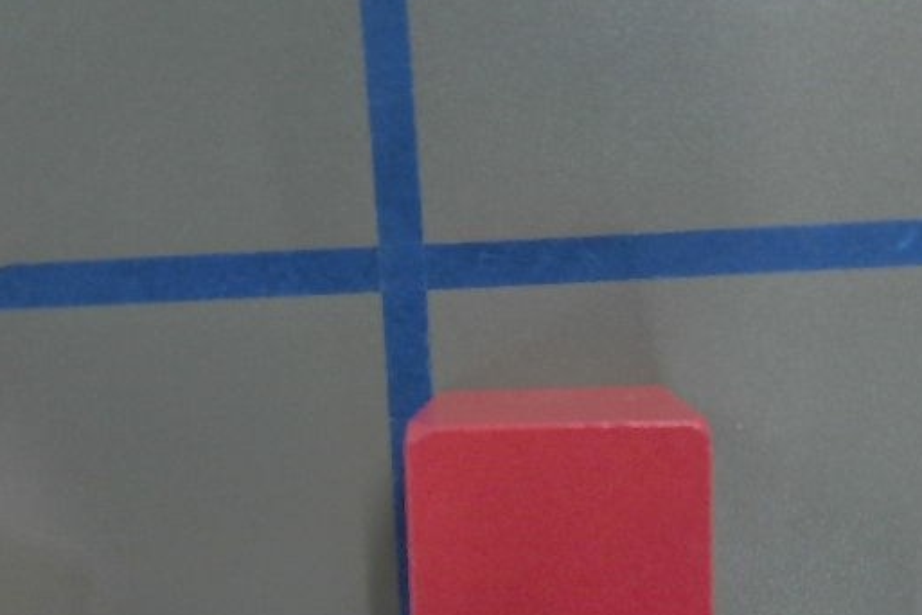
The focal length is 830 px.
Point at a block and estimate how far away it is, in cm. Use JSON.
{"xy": [559, 502], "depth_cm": 13.6}
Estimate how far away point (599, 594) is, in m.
0.138
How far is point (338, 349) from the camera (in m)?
0.184
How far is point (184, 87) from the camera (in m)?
0.180
